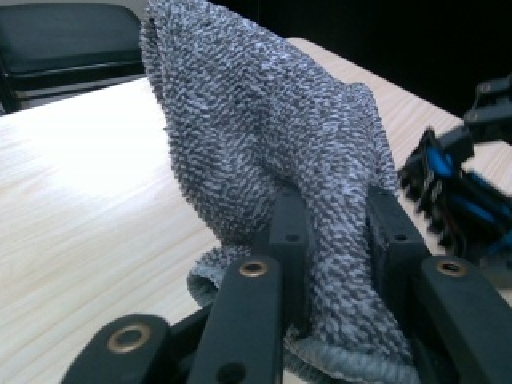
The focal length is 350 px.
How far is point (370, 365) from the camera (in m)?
0.073
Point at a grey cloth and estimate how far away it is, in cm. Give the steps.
Position in the image: (272, 125)
Edge pixels: (196, 208), (392, 169)
Apparent span = sqrt((392 - 196)^2 + (208 - 169)^2) = 200 px
Physical span ≈ 6.5 cm
Distance = focal length * physical span / apparent span = 350 * 6.5 / 200 = 11.4 cm
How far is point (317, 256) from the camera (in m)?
0.086
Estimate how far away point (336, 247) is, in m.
0.085
